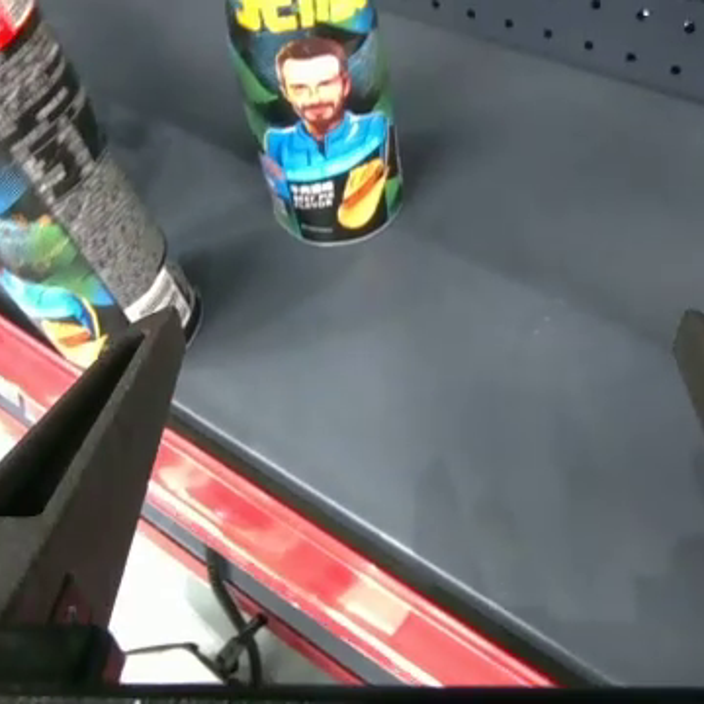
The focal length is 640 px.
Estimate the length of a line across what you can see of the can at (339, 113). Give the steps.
Real size ≈ 5.9 cm
Edge pixels: (251, 127), (392, 106)
Size in the image = √((392 − 251)² + (127 − 106)²) = 143 px
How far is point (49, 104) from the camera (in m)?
0.17
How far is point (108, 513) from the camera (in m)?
0.08
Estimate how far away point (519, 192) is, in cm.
30.0
